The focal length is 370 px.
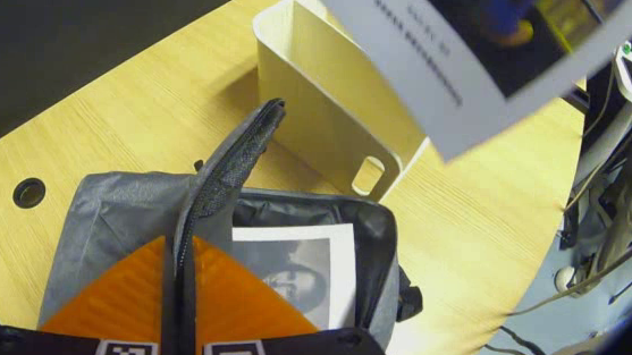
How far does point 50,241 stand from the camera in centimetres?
37.9

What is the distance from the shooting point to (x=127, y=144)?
47.2 cm

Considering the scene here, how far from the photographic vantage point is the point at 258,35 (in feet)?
1.228

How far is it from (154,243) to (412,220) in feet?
1.336

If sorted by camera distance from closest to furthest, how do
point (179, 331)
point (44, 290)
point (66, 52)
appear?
point (179, 331) → point (44, 290) → point (66, 52)

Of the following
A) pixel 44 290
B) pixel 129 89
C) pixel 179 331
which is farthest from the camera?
pixel 129 89

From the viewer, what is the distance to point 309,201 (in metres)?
0.424

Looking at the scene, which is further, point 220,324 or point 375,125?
point 375,125

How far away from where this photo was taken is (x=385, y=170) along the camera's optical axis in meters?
0.404

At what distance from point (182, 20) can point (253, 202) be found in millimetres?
425

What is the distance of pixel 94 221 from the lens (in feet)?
1.217

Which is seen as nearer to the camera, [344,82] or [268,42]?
[268,42]

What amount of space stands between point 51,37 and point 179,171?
0.953 ft

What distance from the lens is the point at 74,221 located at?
0.366 metres

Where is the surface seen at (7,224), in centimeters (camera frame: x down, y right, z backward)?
(10.4, -40.9, -37.0)

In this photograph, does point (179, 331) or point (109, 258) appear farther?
point (109, 258)

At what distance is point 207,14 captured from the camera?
0.617m

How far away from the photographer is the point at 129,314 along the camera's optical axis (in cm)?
8.6

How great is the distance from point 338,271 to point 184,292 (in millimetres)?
301

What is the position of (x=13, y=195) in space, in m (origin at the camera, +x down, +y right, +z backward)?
(0.056, -0.420, -0.389)

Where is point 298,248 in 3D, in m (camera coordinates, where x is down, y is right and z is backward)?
(0.086, -0.013, -0.384)

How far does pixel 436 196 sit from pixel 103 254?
43.6cm

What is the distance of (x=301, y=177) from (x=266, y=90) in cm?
14.6
